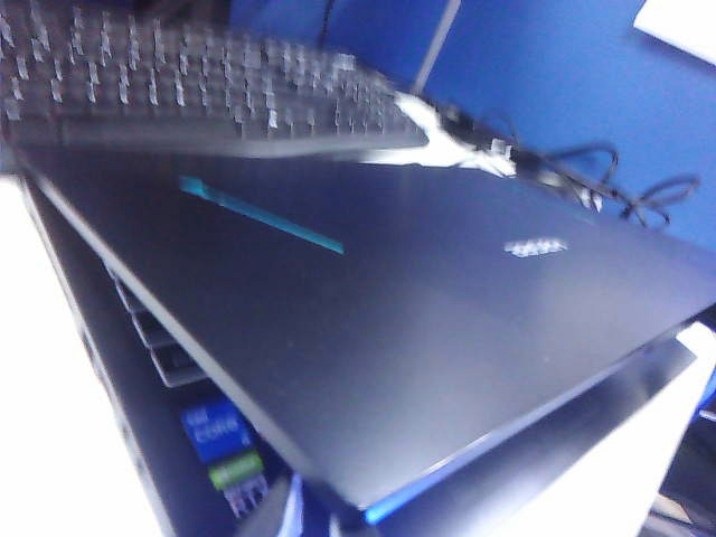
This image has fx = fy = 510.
sideways and up-down gripper shift to the black keyboard at (95, 77) ... 15.8 cm to the left / 3.1 cm up.
axial distance tip to the black keyboard at (95, 77) ... 26.1 cm.
